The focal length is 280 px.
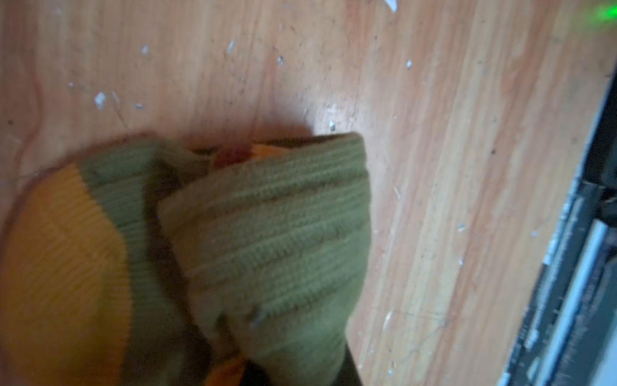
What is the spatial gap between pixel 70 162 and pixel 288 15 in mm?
77

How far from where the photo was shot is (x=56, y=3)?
2.60 inches

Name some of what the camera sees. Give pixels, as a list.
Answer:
- olive sock [271, 240]

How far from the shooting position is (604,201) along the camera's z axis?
0.19 metres

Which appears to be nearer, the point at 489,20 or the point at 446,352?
the point at 489,20

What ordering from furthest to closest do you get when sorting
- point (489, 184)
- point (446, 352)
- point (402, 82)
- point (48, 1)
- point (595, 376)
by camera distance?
point (595, 376)
point (446, 352)
point (489, 184)
point (402, 82)
point (48, 1)

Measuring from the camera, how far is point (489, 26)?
4.69 inches

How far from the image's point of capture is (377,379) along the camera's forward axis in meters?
0.15

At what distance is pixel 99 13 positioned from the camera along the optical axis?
70mm

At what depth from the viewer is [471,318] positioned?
0.546ft

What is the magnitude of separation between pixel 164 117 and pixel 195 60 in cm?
1.9

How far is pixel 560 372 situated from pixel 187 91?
312 mm

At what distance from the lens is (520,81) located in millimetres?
134

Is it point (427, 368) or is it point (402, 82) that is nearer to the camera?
point (402, 82)

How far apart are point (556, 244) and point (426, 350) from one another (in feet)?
0.36

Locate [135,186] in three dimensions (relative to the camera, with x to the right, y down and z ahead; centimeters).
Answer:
(-5.0, -0.2, 7.9)

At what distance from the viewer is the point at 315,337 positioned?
6.4cm

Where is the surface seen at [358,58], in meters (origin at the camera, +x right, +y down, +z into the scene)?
(0.018, -0.046, 0.101)
